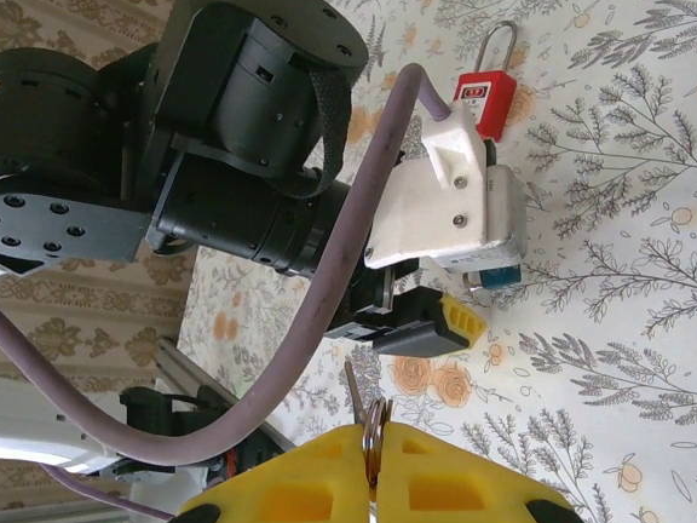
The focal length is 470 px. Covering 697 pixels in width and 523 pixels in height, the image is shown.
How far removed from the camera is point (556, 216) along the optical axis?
288 mm

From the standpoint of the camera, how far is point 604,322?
25.3 centimetres

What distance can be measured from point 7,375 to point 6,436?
402mm

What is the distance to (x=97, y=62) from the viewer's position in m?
0.721

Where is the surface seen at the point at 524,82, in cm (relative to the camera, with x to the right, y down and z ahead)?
(12.2, -12.4, 32.4)

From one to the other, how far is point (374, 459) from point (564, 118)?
11.20 inches

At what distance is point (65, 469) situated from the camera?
42.4 cm

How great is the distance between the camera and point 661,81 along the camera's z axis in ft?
0.828

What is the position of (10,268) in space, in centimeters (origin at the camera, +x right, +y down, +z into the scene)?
(-14.4, 0.3, 20.4)

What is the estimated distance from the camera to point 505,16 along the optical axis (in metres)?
0.350

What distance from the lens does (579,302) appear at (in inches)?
10.47

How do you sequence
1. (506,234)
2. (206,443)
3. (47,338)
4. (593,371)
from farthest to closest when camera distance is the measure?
1. (47,338)
2. (593,371)
3. (506,234)
4. (206,443)

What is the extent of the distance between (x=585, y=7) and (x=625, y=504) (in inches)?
11.56

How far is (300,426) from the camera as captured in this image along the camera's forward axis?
455mm

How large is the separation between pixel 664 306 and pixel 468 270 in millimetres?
104

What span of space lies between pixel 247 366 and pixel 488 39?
0.423 metres

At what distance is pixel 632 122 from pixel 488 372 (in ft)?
0.564

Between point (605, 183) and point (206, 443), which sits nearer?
point (206, 443)

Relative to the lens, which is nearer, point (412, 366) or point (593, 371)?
point (593, 371)

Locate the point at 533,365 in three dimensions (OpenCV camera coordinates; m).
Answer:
(0.112, 0.063, 0.281)

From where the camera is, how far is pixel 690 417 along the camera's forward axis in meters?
0.214

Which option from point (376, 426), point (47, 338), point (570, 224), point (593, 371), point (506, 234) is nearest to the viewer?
point (376, 426)

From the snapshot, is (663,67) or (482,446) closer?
(663,67)
